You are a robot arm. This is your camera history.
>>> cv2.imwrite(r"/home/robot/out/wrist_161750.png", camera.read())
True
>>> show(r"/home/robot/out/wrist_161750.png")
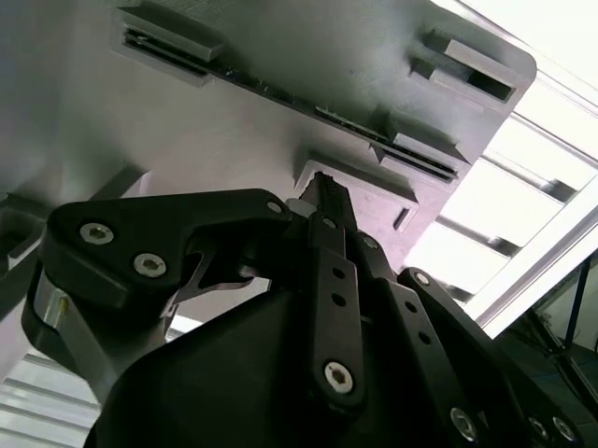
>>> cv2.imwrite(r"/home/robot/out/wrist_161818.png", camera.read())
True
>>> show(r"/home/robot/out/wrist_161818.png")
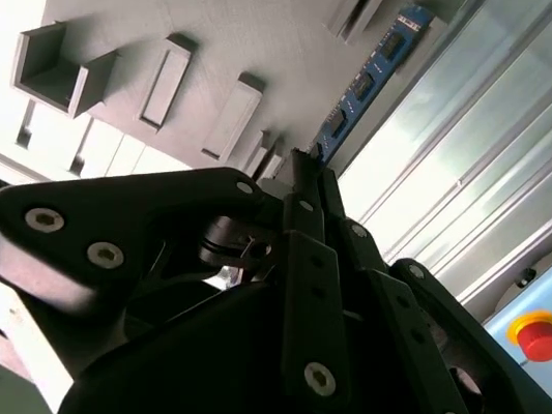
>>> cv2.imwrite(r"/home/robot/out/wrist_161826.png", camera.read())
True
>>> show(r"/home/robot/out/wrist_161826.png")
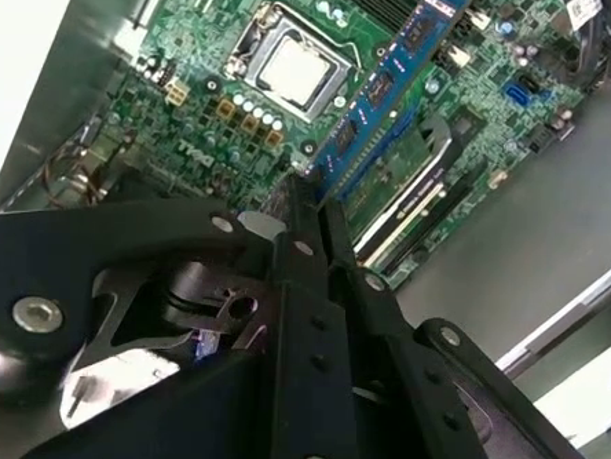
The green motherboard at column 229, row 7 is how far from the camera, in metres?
0.323
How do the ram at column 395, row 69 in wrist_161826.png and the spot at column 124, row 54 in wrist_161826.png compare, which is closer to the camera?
ram at column 395, row 69 in wrist_161826.png
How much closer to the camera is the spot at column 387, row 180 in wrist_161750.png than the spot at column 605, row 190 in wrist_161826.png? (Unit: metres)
0.119
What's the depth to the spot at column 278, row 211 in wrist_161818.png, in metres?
0.124
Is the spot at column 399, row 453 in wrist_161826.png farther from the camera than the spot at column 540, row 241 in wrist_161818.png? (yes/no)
No.
